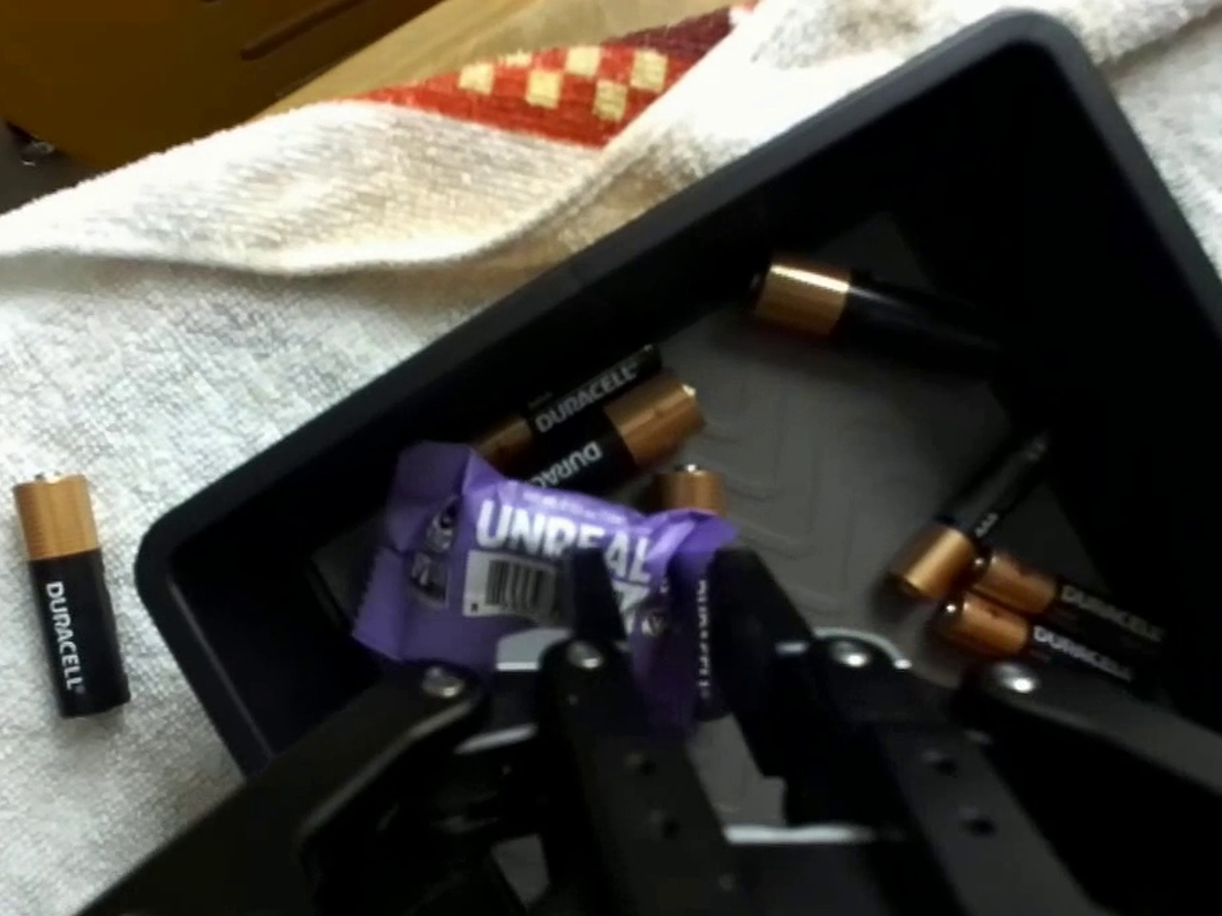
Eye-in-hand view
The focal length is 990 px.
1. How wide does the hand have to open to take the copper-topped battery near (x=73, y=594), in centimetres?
about 1.3 centimetres
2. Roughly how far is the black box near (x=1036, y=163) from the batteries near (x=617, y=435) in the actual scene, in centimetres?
about 8.2 centimetres
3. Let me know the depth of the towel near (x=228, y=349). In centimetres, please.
about 20.3 centimetres
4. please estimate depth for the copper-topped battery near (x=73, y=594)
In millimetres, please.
about 195 millimetres
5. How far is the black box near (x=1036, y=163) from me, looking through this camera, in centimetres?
about 16.0 centimetres
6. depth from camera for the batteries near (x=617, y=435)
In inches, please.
about 7.4 inches
